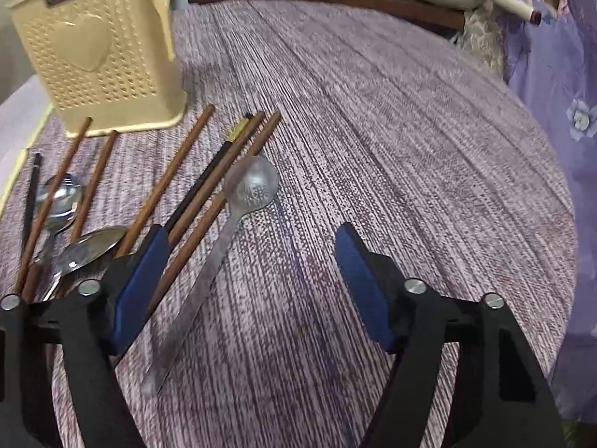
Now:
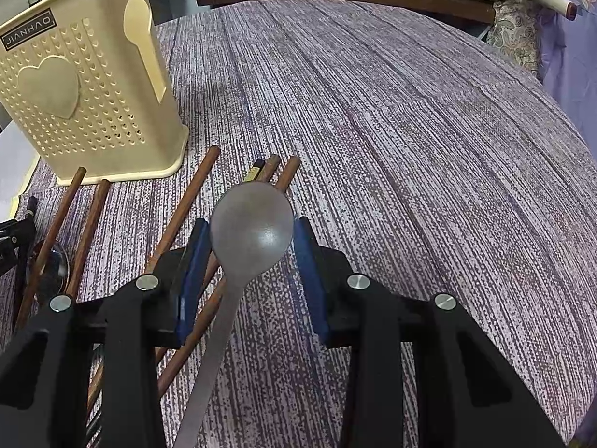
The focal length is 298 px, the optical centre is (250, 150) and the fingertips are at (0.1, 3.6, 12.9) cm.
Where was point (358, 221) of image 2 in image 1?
[328, 157]
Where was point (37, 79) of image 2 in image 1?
[70, 35]
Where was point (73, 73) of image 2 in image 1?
[105, 31]
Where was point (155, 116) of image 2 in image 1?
[166, 74]
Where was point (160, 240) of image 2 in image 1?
[164, 172]
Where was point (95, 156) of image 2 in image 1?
[108, 109]
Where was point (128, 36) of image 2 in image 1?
[155, 5]
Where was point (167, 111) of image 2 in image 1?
[174, 73]
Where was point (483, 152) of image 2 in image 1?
[435, 118]
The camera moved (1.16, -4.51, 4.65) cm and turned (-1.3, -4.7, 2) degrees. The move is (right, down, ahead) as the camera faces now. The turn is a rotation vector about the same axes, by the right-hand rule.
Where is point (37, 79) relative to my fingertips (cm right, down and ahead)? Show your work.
Same point in image 1: (70, 35)
Lens distortion: too large to triangulate
Depth by eye ≈ 15.9 cm
Right of the camera ≈ -14.4 cm
Down from the camera ≈ -4.8 cm
Offset = (right, down, depth) - fingertips = (-14.4, -4.8, 15.9) - (0.1, 3.6, 12.9) = (-14.5, -8.4, 3.0) cm
Would the fingertips close on that exact spot? no
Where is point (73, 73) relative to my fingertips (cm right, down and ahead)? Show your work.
Same point in image 1: (105, 31)
Lens distortion: significant, but it mostly cancels in the depth
Without the rotation = (105, 31) rotated by (1.3, 4.7, -2) degrees = (129, 32)
Disparity in x = 129 - 73 = 56 px
Pixels from centre = 129 - 250 = -121 px
Depth = (focal length × move right - pixels from centre × move ahead) / disparity = (298 × 1.16 - (-121) × 4.65) / 56 = (345.68 - (-562.65)) / 56 = 908.33 / 56 = 16.2 cm
Right of the camera ≈ -11.4 cm
Down from the camera ≈ -4.9 cm
Offset = (right, down, depth) - fingertips = (-11.4, -4.9, 16.2) - (0.1, 3.6, 12.9) = (-11.5, -8.5, 3.3) cm
Would the fingertips close on that exact spot? no
